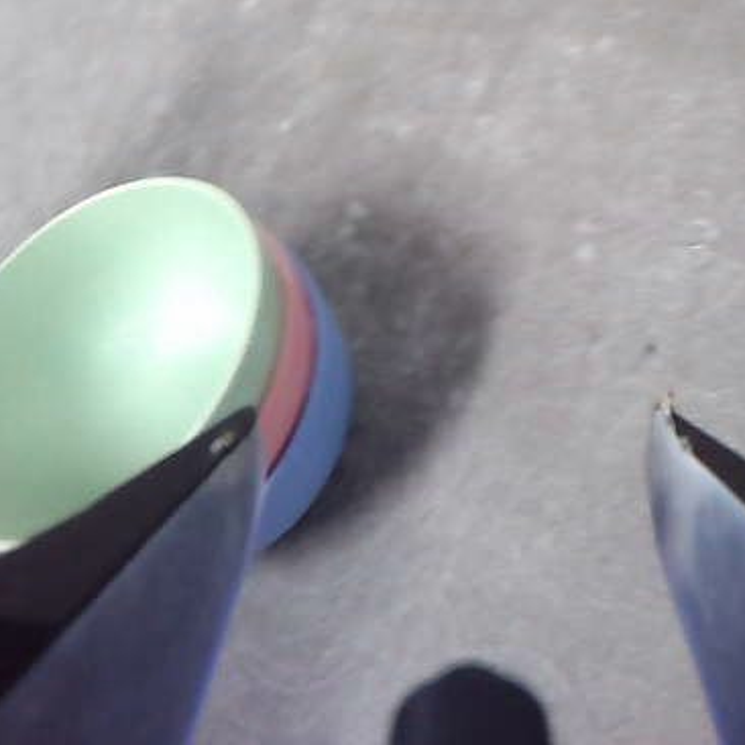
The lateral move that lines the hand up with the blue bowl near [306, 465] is 5.4 cm left.
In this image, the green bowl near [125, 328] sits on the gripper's left.
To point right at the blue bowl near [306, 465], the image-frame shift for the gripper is down.
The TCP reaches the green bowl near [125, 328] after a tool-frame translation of 14.1 cm left, 10.1 cm down and 24.2 cm forward.
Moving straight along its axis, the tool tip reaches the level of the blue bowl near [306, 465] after 16.8 cm.
